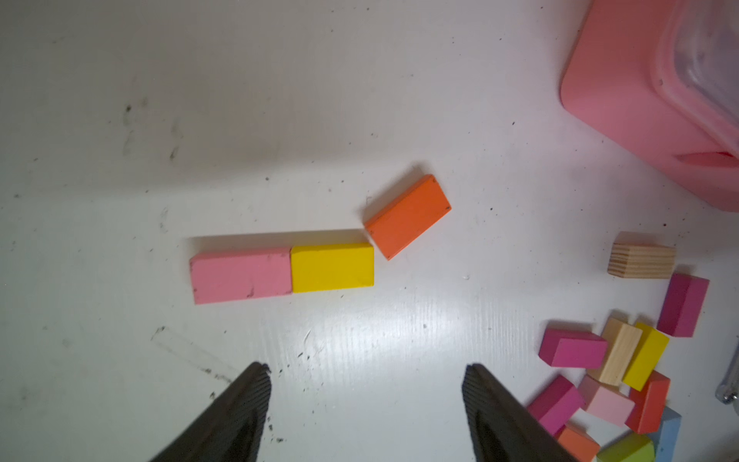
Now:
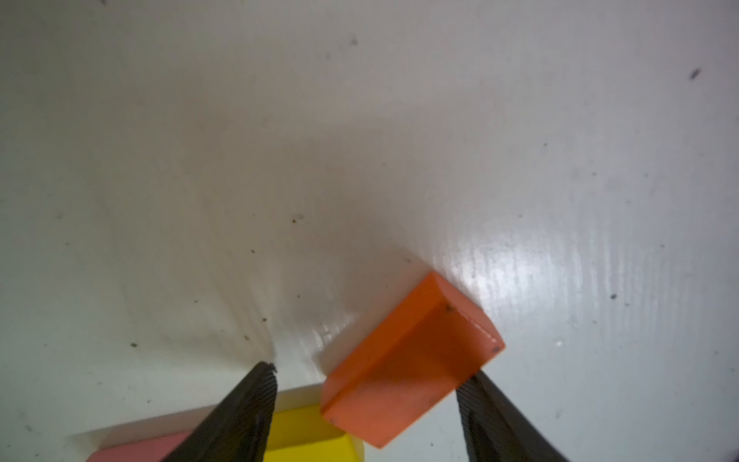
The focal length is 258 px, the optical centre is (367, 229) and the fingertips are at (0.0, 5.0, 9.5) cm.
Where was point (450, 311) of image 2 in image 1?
[435, 182]
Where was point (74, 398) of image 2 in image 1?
[208, 207]
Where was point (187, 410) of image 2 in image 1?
[278, 232]
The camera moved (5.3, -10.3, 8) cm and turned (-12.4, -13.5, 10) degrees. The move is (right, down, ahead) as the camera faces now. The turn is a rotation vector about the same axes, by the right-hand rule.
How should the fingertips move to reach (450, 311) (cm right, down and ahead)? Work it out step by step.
Match in image 1: (435, 182)
Lens distortion: small
Without the rotation = (435, 182) rotated by (12.4, 13.5, -10) degrees = (497, 94)
Disparity in y = 94 - 311 = -217 px
Pixels from centre = 94 - 229 = -135 px
Depth = (focal length * move down - pixels from centre * move ahead) / disparity = (258 * (-10.3) - (-135) * 8) / (-217) = (-2657.4 - (-1080)) / (-217) = -1577.4 / (-217) = 7.3 cm
Right of the camera = (x - centre x) * depth / focal length = (450 - 367) * 7.3 / 258 = 2.3 cm
Down from the camera = (y - centre y) * depth / focal length = (311 - 229) * 7.3 / 258 = 2.3 cm
From the fingertips = (right, down, depth) - fingertips = (2.3, 2.3, 7.3) - (0.0, 5.0, 9.5) = (2.3, -2.7, -2.2) cm
Between the fingers? no
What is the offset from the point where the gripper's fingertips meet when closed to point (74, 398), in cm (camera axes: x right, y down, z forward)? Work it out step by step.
Match in image 1: (208, 207)
Lens distortion: small
Without the rotation = (208, 207) rotated by (12.4, 13.5, -10) degrees = (273, 176)
Disparity in y = 176 - 398 = -222 px
Pixels from centre = 176 - 229 = -53 px
Depth = (focal length * move down - pixels from centre * move ahead) / disparity = (258 * (-10.3) - (-53) * 8) / (-222) = (-2657.4 - (-424)) / (-222) = -2233.4 / (-222) = 10.1 cm
Right of the camera ≈ -11.5 cm
Down from the camera ≈ 6.2 cm
From the fingertips = (right, down, depth) - fingertips = (-11.5, 6.2, 10.1) - (0.0, 5.0, 9.5) = (-11.5, 1.2, 0.6) cm
Between the fingers? no
